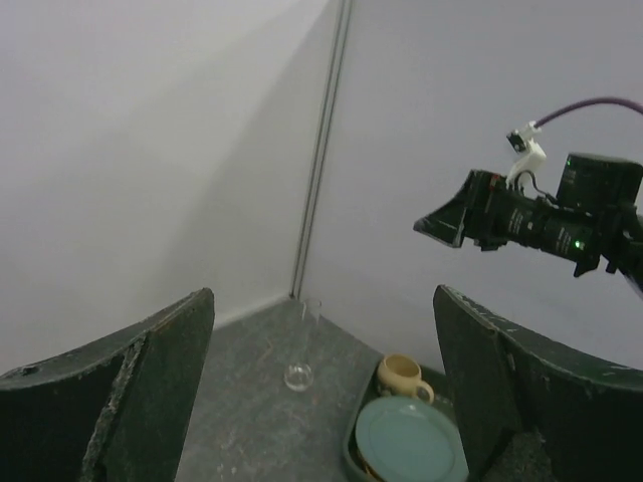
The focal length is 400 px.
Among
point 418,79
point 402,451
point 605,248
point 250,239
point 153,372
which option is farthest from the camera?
point 250,239

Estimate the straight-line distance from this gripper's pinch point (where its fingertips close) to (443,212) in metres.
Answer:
0.397

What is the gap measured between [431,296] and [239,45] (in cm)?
72.8

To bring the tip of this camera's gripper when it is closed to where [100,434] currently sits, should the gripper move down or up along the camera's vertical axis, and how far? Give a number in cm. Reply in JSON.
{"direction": "down", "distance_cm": 1.8}

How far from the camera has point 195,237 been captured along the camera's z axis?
91.3 centimetres

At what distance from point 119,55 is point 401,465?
87.1cm

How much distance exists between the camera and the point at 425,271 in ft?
3.246

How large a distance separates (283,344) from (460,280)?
473 mm

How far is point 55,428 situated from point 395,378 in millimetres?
857

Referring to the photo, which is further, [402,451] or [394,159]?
[394,159]

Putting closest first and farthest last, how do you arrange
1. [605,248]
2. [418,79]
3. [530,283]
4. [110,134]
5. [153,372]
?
1. [153,372]
2. [605,248]
3. [110,134]
4. [530,283]
5. [418,79]

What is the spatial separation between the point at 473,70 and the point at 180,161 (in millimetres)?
649

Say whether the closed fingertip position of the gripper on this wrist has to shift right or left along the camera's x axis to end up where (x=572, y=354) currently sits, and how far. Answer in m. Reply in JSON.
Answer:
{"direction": "right", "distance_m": 0.053}

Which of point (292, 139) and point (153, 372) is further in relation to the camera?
point (292, 139)

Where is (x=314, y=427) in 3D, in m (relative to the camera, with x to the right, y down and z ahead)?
(-0.025, 0.376, 0.800)

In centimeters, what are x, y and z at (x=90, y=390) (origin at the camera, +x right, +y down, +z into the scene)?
(-4.3, 2.7, 7.0)

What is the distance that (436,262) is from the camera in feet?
3.178

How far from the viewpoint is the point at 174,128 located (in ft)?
2.540

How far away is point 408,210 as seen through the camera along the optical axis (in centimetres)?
99.2

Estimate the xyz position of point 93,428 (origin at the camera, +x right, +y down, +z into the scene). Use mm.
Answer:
(-43, 34, 71)

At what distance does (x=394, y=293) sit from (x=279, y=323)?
0.329 m

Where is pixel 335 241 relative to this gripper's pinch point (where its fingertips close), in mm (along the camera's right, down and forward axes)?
(25, -23, 1007)

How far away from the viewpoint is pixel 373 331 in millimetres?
1127

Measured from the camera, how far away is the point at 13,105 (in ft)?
1.873

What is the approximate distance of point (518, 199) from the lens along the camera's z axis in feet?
1.581

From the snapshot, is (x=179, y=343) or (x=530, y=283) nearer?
(x=179, y=343)

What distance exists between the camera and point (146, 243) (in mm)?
818
